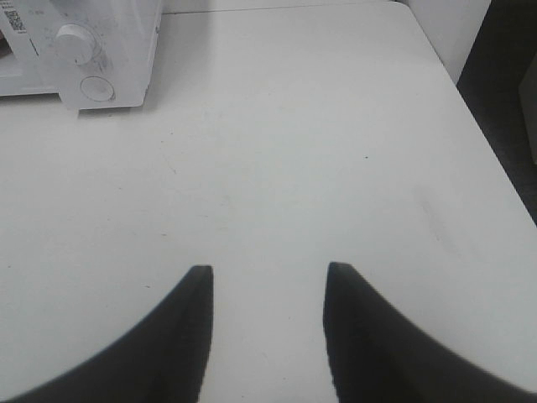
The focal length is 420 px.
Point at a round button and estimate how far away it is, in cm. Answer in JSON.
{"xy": [96, 88], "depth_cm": 48.8}
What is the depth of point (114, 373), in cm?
6.7
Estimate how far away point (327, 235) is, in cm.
41.5
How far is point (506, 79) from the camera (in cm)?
184.2
